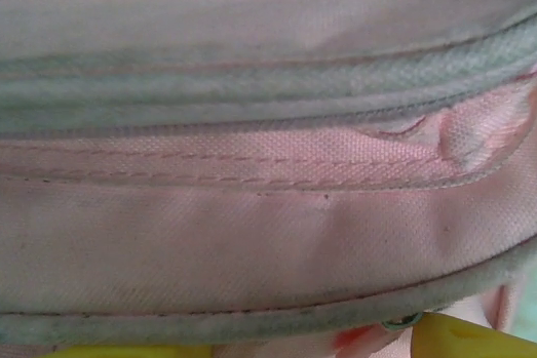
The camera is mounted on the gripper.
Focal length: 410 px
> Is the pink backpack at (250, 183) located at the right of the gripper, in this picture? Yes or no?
No
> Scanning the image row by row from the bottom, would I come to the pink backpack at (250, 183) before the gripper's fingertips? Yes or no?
No
